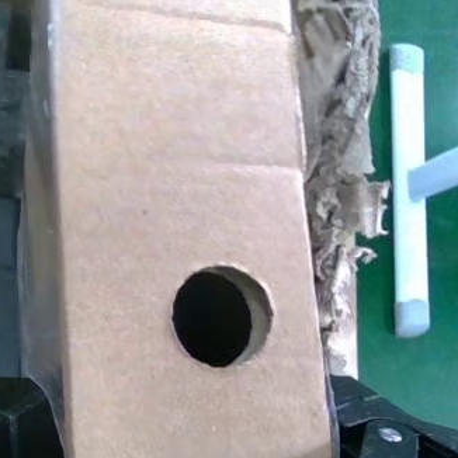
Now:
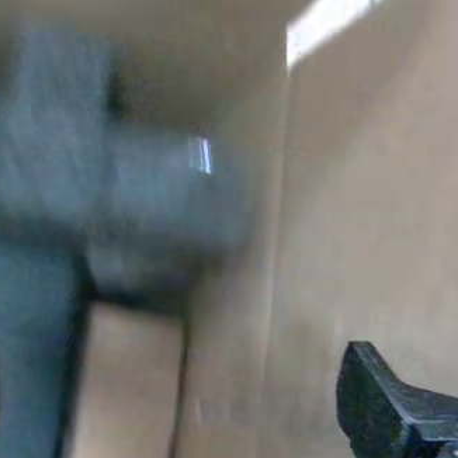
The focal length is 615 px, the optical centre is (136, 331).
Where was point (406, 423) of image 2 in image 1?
on the gripper
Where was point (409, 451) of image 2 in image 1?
on the gripper
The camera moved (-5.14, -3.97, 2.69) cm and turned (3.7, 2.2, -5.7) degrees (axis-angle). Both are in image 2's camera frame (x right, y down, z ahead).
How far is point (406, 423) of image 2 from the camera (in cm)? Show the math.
Match in image 1: it moves with the camera, so can't triangulate
Depth by eye ≈ 12.0 cm
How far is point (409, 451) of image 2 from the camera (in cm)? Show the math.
Match in image 1: it moves with the camera, so can't triangulate
Depth by eye ≈ 12.0 cm
